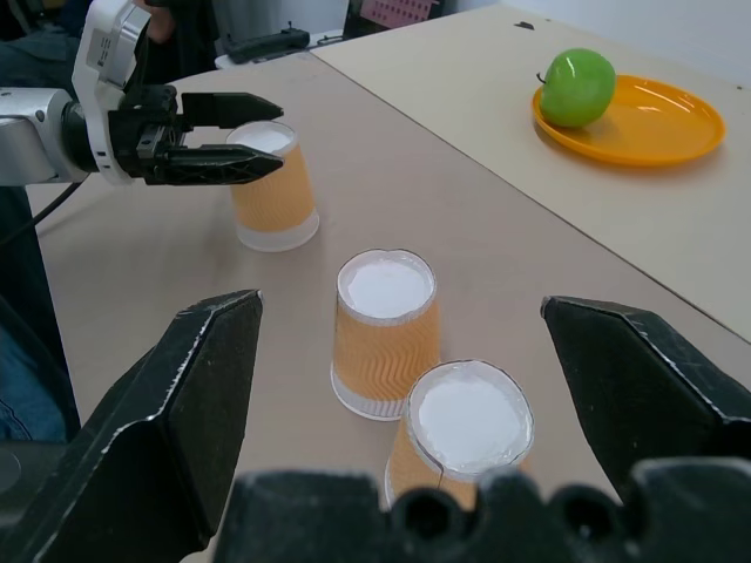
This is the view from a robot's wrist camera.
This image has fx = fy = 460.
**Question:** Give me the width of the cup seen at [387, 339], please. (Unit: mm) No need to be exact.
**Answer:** 58 mm

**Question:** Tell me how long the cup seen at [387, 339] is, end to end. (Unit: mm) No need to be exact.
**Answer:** 101 mm

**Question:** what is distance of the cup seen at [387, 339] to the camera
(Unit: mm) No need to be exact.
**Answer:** 241 mm

